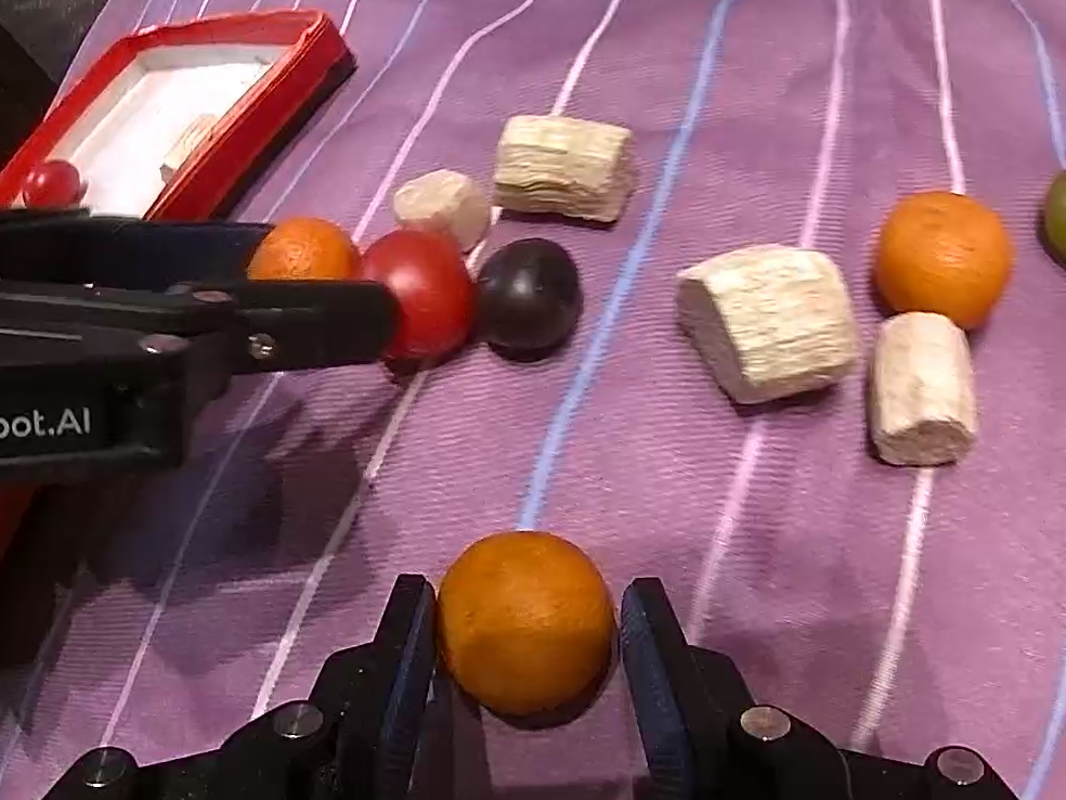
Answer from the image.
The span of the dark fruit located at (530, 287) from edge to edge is 2.4 centimetres.
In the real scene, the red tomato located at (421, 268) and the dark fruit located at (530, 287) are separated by 2.7 centimetres, point to point.
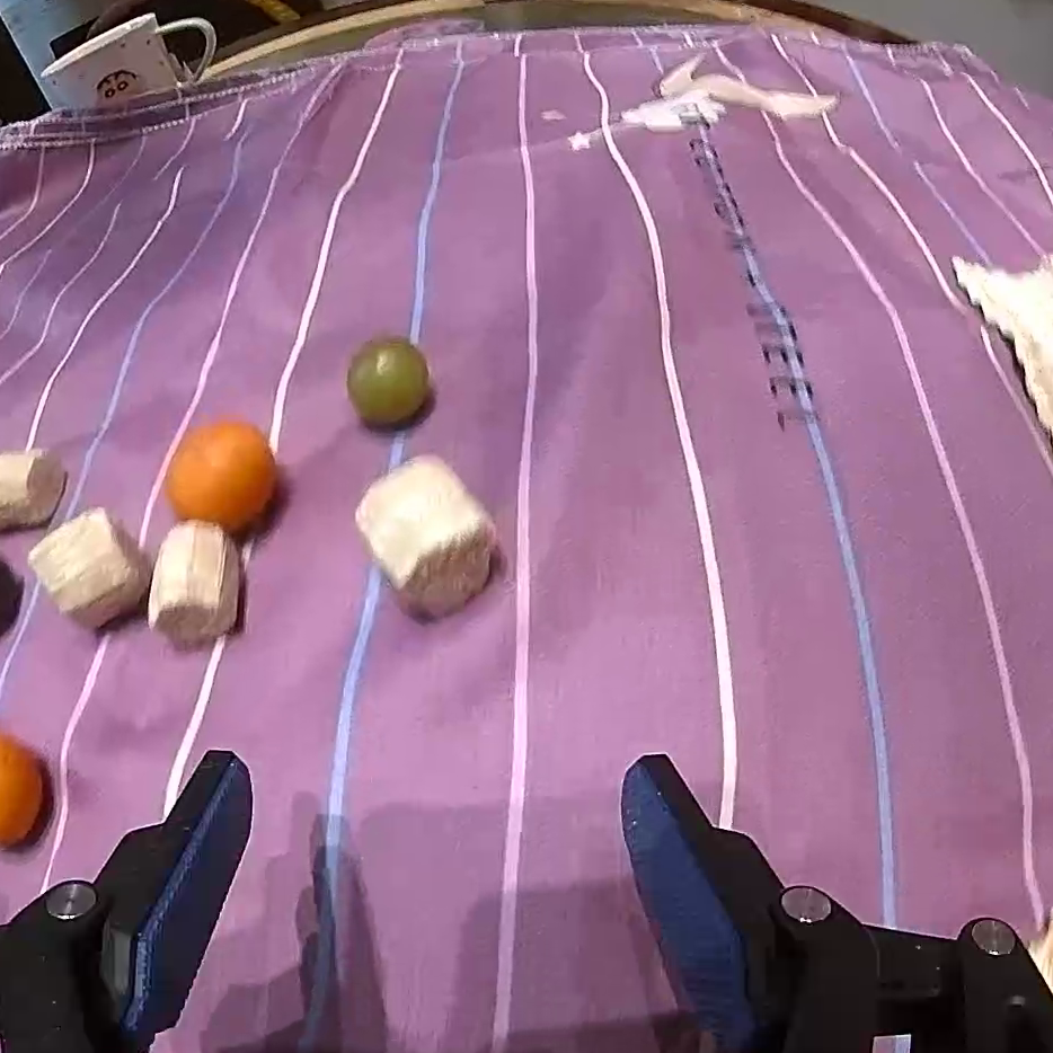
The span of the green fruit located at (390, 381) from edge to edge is 2.5 centimetres.
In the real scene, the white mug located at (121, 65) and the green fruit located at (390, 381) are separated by 42.0 centimetres, point to point.
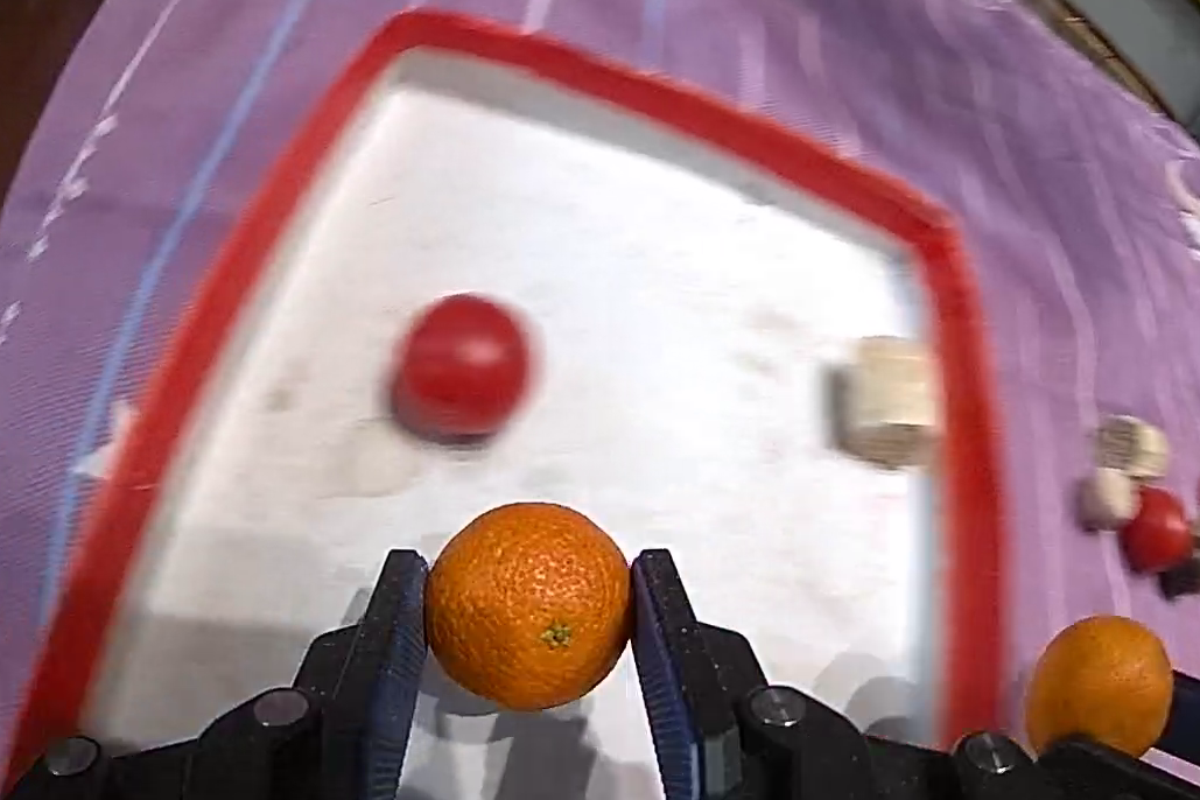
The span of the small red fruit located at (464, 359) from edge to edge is 2.9 centimetres.
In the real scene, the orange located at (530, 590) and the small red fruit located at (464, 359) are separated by 6.0 centimetres, point to point.
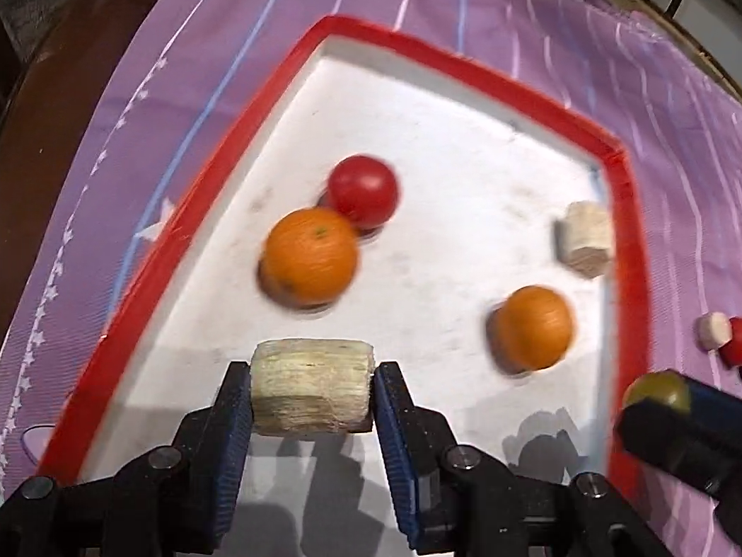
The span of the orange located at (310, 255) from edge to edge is 3.4 centimetres.
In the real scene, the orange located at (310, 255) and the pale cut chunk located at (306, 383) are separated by 5.2 centimetres, point to point.
